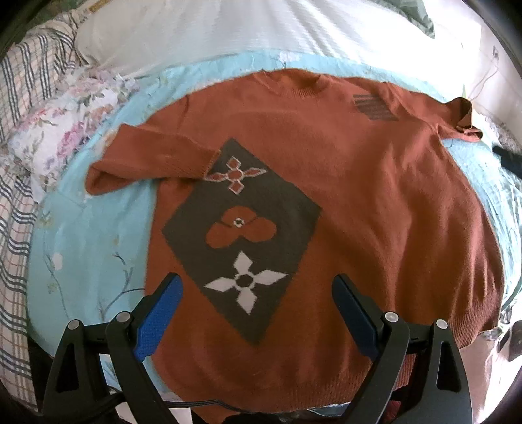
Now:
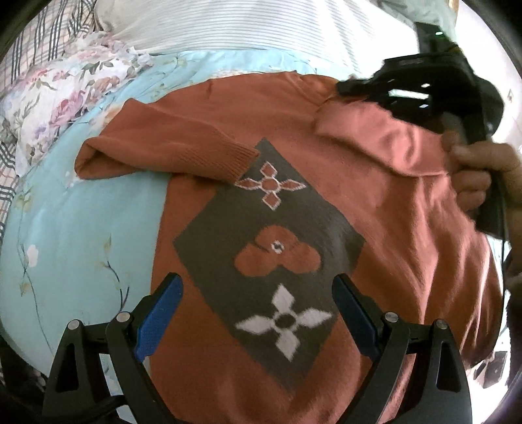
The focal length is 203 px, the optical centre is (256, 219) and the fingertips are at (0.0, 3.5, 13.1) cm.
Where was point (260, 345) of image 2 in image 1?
[224, 301]
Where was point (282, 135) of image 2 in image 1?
[248, 131]
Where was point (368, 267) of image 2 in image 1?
[325, 234]
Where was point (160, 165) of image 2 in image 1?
[150, 173]
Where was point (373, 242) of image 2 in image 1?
[330, 210]
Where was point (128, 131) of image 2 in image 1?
[123, 152]
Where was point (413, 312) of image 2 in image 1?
[377, 274]
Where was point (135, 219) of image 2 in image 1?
[136, 218]
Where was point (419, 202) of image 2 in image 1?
[387, 168]
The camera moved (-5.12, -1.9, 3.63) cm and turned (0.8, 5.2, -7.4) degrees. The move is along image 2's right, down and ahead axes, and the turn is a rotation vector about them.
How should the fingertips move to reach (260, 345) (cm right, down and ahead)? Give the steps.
Match in image 1: (224, 301)
Lens distortion: too large to triangulate
Depth ≈ 11.6 cm
Right of the camera ≈ 0.3 cm
Down from the camera ≈ 8.4 cm
From the fingertips = (right, down, depth) - fingertips = (0.3, 8.4, 11.6) - (0.0, 3.5, 13.1) = (0.3, 4.9, -1.5) cm
Would the fingertips close on that exact spot? no
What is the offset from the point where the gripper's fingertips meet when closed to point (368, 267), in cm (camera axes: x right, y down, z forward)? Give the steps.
Match in image 1: (325, 234)
Lens distortion: too large to triangulate
Depth ≈ 15.3 cm
Right of the camera ≈ 9.6 cm
Down from the camera ≈ 4.2 cm
From the fingertips = (right, down, depth) - fingertips = (9.6, 4.2, 15.3) - (0.0, 3.5, 13.1) = (9.6, 0.7, 2.2) cm
Would the fingertips close on that exact spot? no
